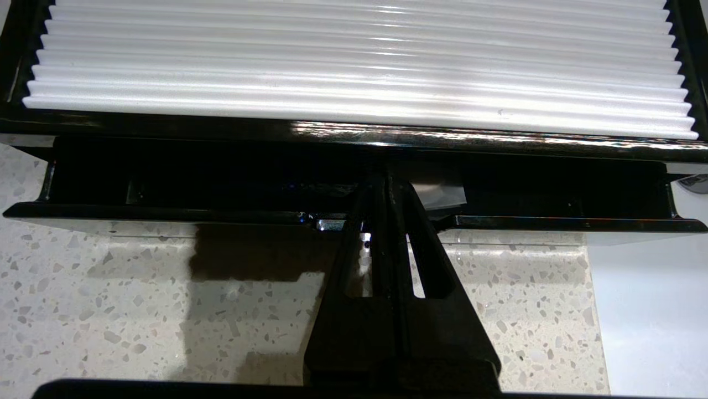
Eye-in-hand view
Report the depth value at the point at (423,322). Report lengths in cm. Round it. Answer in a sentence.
The point at (423,322) appears at a camera distance of 8 centimetres.
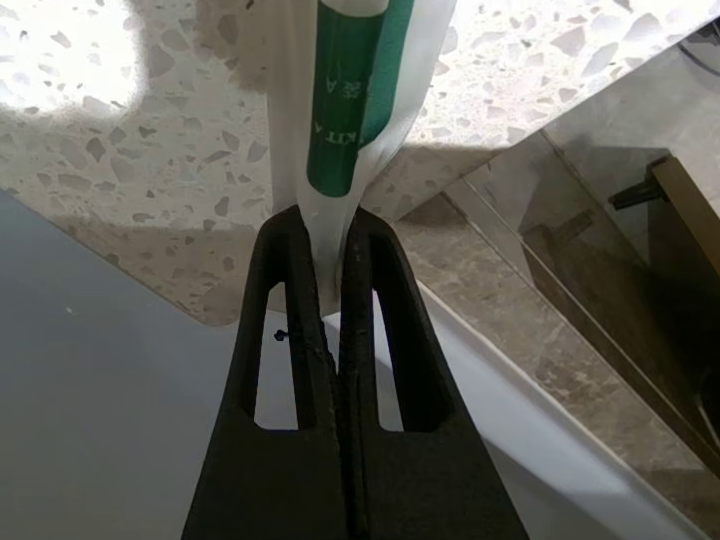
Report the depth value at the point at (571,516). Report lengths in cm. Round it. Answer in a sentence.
The point at (571,516) appears at a camera distance of 72 centimetres.
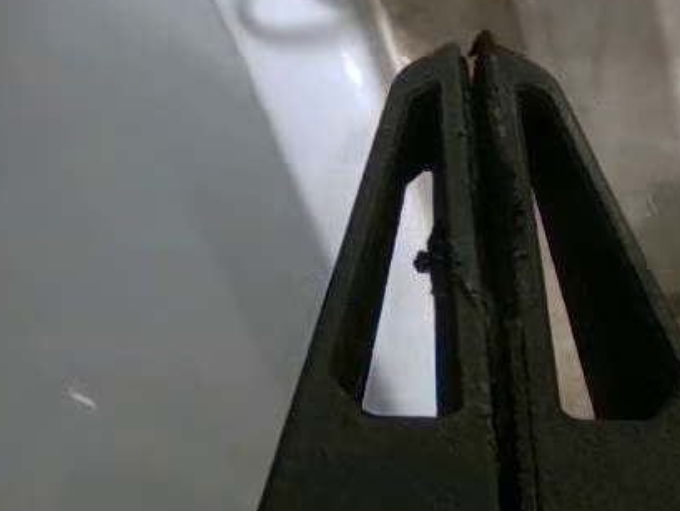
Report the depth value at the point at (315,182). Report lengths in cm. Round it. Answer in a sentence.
The point at (315,182) appears at a camera distance of 52 centimetres.
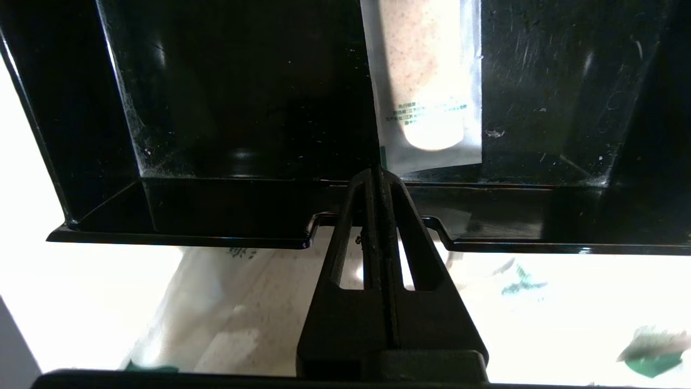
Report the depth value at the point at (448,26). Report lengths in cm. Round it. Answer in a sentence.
The point at (448,26) appears at a camera distance of 12 centimetres.
